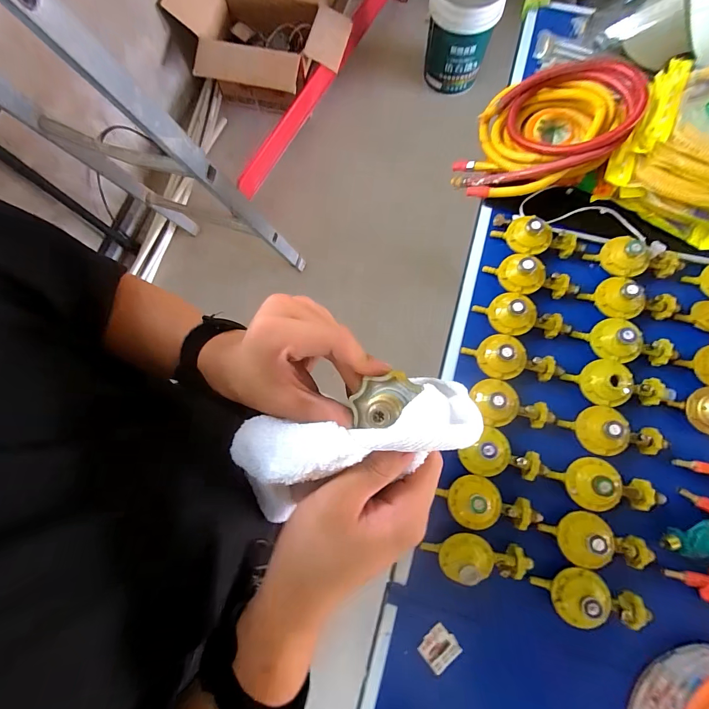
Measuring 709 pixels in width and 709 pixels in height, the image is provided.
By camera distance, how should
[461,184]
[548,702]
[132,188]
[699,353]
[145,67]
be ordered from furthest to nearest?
[145,67], [132,188], [461,184], [699,353], [548,702]

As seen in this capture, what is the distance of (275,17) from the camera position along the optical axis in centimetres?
160.3

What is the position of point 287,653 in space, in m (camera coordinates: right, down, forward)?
(-0.037, 0.165, 0.196)

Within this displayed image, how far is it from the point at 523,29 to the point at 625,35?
262mm

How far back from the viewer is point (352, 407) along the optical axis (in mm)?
225

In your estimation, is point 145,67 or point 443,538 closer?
point 443,538

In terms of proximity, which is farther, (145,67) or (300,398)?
(145,67)

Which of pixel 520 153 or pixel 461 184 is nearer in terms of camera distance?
pixel 520 153

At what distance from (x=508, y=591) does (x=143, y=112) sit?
997 mm

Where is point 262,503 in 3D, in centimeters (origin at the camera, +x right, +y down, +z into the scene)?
(-9.9, 16.1, 38.2)

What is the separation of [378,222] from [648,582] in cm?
212.1

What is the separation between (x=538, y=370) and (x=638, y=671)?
485 mm

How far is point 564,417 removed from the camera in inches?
25.47

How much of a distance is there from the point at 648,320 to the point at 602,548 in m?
0.437

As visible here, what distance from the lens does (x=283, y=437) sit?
0.704 feet

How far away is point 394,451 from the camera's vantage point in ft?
0.649

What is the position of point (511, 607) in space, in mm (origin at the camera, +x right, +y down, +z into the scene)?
(255, 411, 576)

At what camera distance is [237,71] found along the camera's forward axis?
4.960 ft

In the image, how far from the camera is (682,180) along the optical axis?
25.30 inches

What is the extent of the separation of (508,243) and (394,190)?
5.749ft

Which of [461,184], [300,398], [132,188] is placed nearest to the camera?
[300,398]

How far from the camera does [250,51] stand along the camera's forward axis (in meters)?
1.479

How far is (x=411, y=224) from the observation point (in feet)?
7.142
